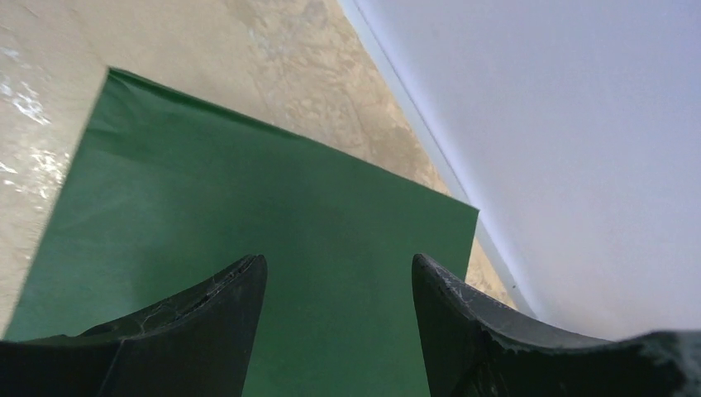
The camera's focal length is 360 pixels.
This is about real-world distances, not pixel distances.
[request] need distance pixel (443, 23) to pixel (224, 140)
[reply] Approx. 18.8 cm
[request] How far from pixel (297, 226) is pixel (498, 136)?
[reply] Approx. 19.4 cm
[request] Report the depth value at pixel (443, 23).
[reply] Approx. 27.6 cm
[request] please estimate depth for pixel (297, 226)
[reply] Approx. 24.9 cm
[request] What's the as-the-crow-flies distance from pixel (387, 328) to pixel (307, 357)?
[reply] Approx. 6.2 cm
